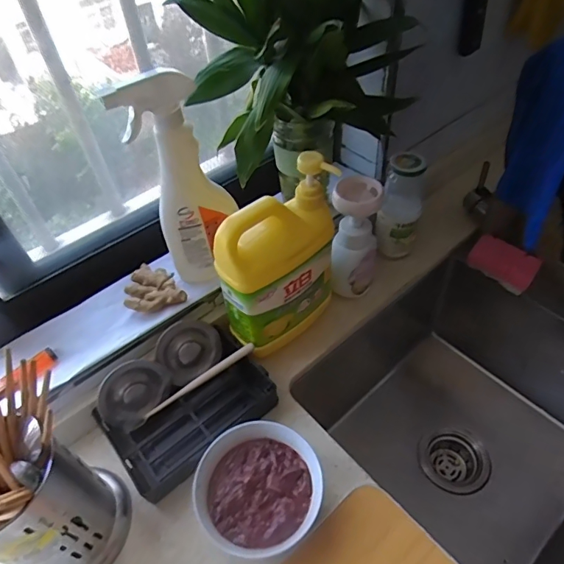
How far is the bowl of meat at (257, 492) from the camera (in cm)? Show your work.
Edge pixels: (257, 420), (258, 562)
Physical size ≈ 14.5 cm
Apparent size = √((258 − 257)² + (562 − 420)²) = 142 px
Focal length ≈ 440 px
Distance from the camera = focal length × physical size / apparent size = 440 × 14.5 / 142 = 44.9 cm
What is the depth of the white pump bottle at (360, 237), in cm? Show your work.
Edge pixels: (359, 175), (346, 297)
Physical size ≈ 16.7 cm
Apparent size = √((359 − 346)² + (297 − 175)²) = 123 px
Distance from the camera = focal length × physical size / apparent size = 440 × 16.7 / 123 = 59.7 cm
